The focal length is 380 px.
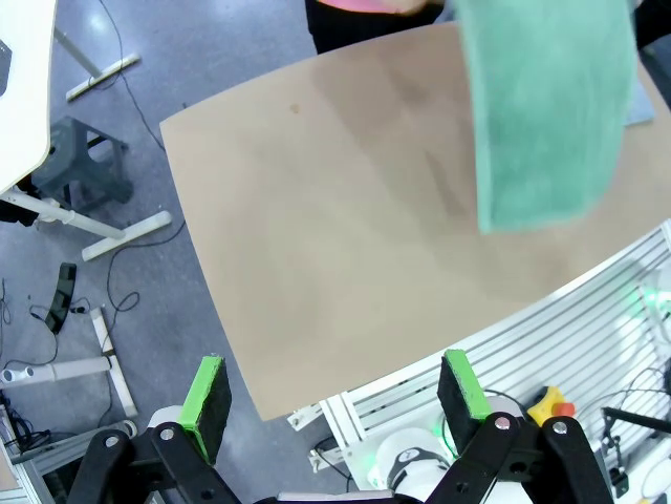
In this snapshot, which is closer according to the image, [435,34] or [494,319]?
[494,319]

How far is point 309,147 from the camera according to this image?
659 mm

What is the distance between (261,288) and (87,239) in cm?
143.8

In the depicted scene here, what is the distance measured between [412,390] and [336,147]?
0.494 meters

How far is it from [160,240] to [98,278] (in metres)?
0.382

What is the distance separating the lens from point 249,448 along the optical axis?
1439 mm

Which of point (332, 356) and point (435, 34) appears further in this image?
point (435, 34)

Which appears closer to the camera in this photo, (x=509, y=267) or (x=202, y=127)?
(x=509, y=267)

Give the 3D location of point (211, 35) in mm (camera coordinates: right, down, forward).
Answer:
(-651, -1181, 1700)

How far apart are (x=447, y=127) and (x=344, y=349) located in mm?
439

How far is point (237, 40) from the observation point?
1687 millimetres

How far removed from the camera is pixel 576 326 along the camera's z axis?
737mm

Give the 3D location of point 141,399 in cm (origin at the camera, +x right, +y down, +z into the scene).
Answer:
(-85.9, 62.4, 146.3)

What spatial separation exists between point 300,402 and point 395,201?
37.4 centimetres

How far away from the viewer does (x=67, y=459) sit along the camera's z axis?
3.337 feet

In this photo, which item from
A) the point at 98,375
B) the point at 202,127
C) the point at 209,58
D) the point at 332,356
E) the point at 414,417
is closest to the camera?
the point at 332,356

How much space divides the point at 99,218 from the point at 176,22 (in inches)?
46.22

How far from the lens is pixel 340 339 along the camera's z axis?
610 millimetres

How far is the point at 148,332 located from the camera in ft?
4.940

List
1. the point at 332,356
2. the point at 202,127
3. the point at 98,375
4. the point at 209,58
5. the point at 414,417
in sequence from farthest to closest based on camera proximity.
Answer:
the point at 209,58 > the point at 98,375 > the point at 414,417 > the point at 202,127 > the point at 332,356

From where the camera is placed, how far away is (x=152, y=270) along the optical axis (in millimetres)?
1544

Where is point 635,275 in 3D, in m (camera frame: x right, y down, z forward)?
(0.763, 0.042, 0.748)

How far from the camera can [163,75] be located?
1.675 m
